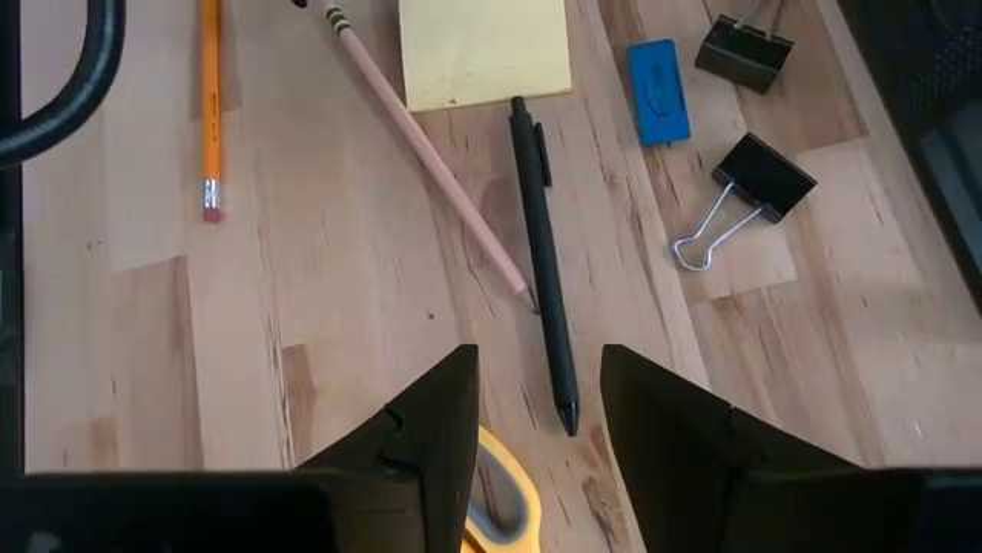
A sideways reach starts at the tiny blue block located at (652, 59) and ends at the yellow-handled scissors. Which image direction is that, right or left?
left
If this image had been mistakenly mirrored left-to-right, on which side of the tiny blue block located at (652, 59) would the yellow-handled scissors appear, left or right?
right
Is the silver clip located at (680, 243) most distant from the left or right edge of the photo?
left
